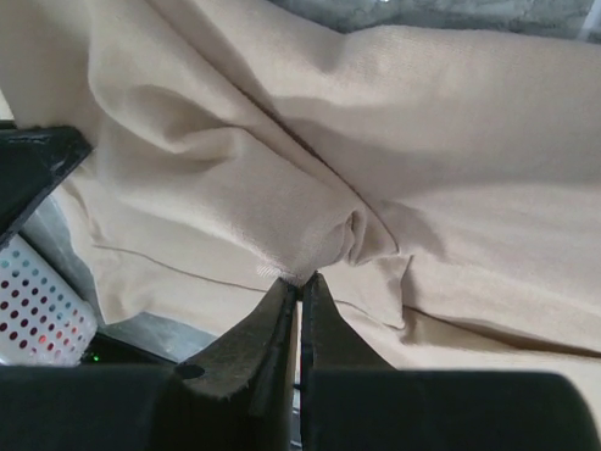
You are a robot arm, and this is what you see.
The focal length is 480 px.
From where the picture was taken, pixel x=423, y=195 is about 15.9 centimetres away.
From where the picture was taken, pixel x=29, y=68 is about 18.2 centimetres away.
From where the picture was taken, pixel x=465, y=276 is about 18.7 centimetres away.
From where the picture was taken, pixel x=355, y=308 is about 22.7 centimetres away.
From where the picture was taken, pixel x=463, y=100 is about 12.7 centimetres away.
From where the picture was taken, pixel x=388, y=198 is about 16.6 centimetres away.
